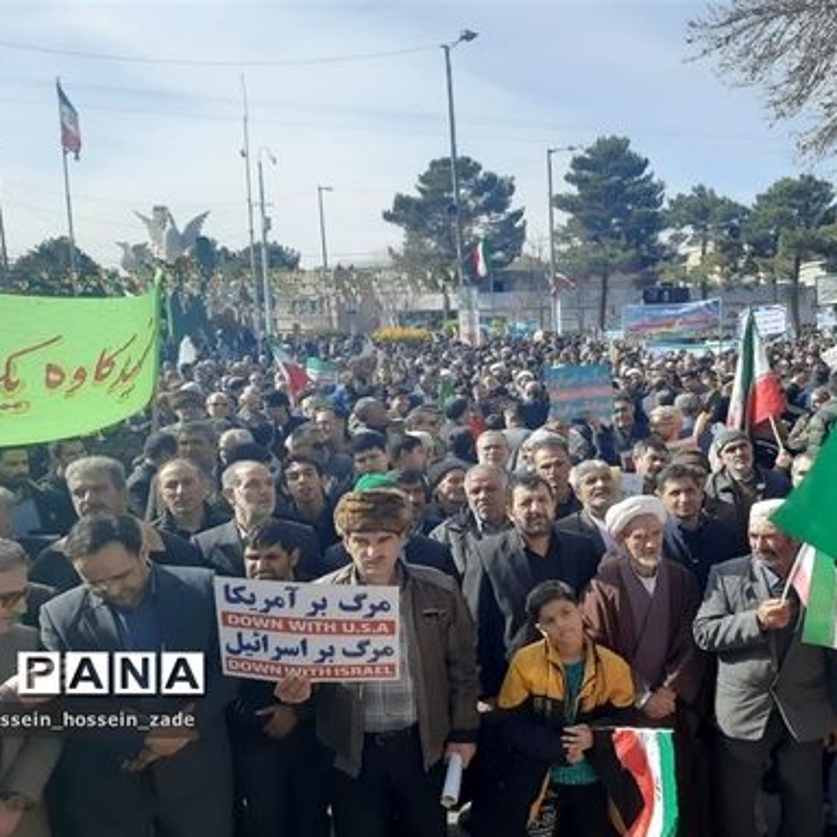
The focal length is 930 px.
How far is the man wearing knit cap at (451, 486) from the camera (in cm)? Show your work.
Edges: (448, 459), (444, 519)
True size ≈ 36.1 cm
Apparent size = √((448 − 444)² + (519 − 459)²) = 60 px
Distance = focal length × true size ÷ apparent size = 930 × 36.1 ÷ 60 = 559.5 cm
